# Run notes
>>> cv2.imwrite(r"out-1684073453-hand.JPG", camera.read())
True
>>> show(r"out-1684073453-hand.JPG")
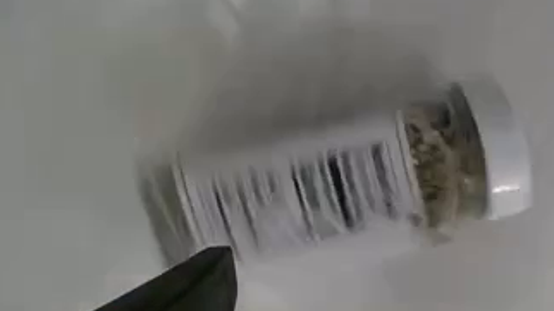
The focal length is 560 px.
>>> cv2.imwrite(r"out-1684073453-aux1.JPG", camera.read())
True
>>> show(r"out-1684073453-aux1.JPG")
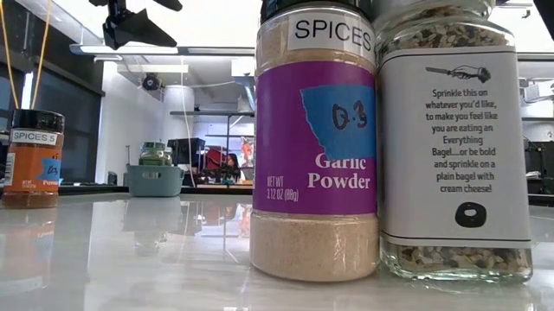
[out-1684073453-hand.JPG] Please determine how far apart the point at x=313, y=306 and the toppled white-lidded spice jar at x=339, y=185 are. ~7.3 cm
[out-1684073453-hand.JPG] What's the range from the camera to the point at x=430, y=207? ~14.9 cm
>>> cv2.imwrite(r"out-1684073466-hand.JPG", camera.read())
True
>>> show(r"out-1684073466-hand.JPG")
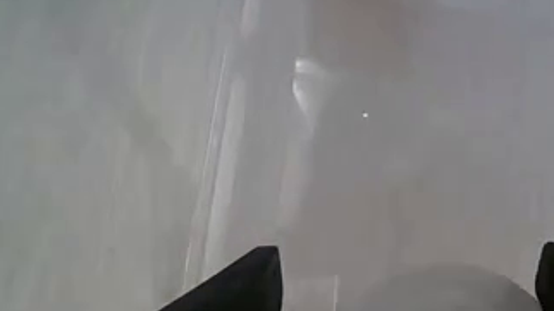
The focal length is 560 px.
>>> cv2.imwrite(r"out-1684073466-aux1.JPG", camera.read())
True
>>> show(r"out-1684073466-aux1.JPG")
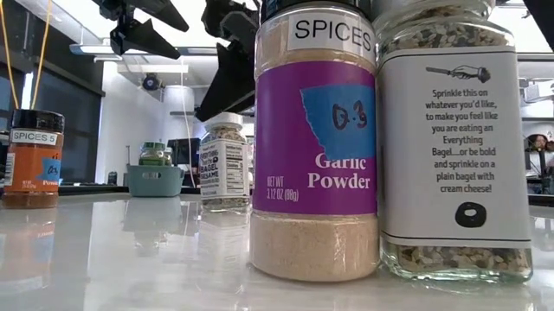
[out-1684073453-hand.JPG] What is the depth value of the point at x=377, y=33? ~18.9 cm
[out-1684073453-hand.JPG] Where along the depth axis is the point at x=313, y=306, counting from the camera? ~20.5 cm
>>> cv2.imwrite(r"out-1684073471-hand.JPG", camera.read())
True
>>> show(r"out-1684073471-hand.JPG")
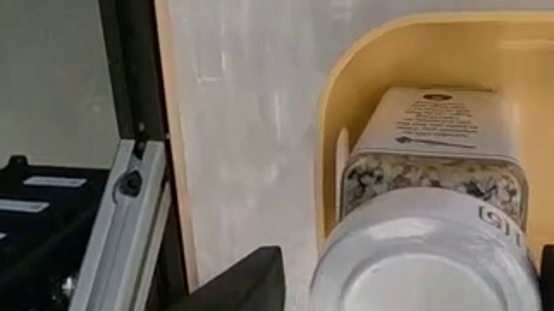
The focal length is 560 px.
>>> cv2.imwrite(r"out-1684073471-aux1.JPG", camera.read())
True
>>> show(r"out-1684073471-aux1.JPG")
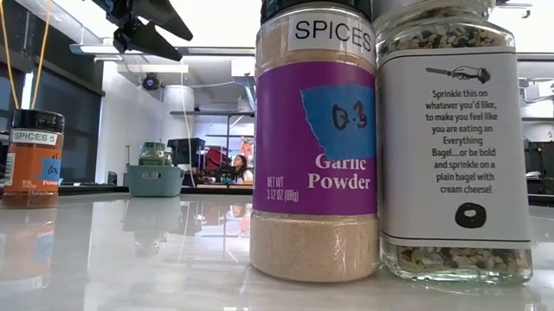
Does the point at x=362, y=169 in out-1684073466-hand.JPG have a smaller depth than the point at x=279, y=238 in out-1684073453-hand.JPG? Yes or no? No
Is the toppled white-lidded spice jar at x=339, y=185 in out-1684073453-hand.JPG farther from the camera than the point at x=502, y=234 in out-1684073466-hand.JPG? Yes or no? No
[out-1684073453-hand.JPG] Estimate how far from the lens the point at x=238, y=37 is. ~19.3 cm
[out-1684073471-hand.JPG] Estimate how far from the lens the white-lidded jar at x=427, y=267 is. ~10.2 cm
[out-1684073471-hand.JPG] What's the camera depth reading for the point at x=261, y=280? ~8.9 cm
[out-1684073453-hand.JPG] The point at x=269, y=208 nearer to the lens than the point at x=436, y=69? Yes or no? Yes
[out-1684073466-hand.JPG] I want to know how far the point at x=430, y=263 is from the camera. ~19.9 cm
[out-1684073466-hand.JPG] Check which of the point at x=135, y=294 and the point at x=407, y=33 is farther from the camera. The point at x=407, y=33
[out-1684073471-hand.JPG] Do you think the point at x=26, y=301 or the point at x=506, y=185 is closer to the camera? The point at x=506, y=185
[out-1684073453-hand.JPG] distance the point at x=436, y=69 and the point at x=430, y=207 ~6.1 cm
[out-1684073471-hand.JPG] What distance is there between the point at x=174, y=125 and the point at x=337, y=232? ~13.7 cm
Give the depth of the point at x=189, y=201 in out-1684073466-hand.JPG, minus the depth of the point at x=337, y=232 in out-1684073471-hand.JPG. 10.0 cm
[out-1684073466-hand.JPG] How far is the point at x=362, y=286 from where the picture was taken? ~19.7 cm
